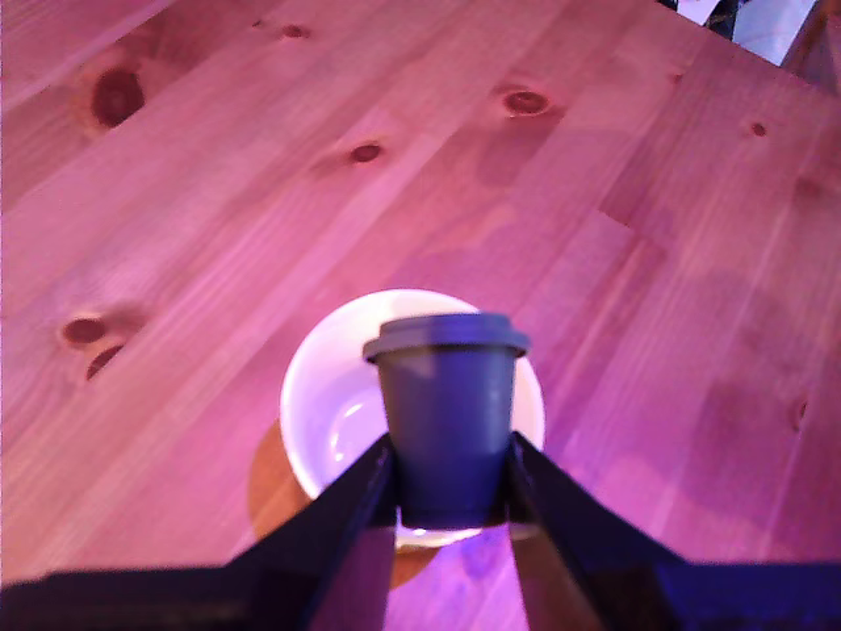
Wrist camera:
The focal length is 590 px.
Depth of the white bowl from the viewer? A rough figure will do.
approximately 8 inches

